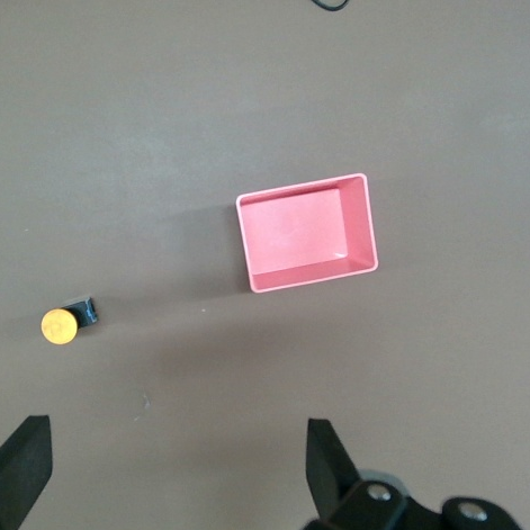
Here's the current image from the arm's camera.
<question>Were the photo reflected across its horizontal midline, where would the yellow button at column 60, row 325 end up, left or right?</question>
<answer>left</answer>
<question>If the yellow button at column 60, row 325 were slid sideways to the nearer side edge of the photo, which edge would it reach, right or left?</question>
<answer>left</answer>
